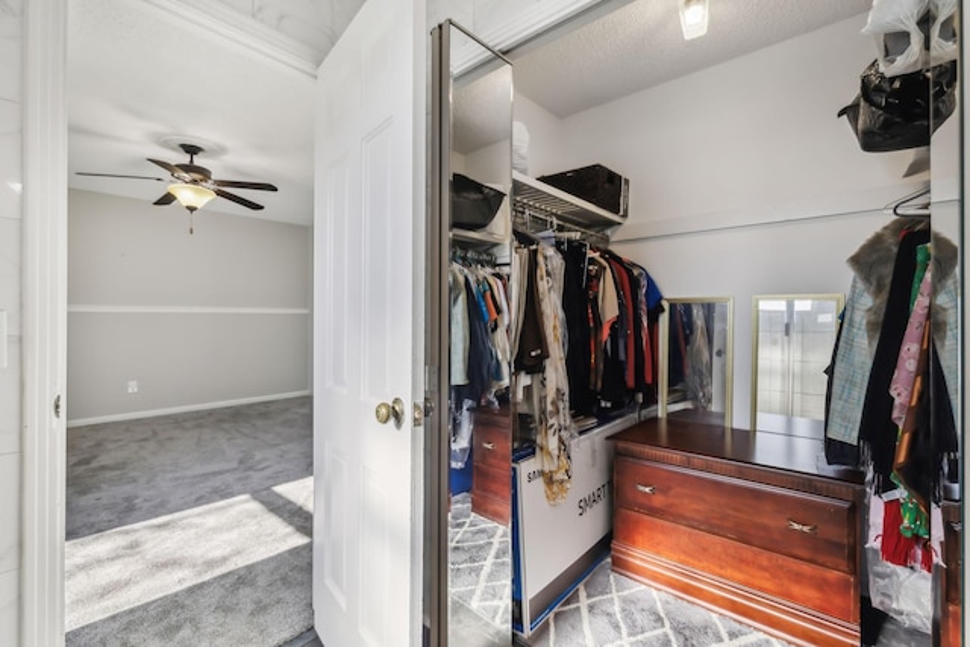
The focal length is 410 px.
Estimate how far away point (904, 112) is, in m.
1.172
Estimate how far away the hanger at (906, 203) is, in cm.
127.5
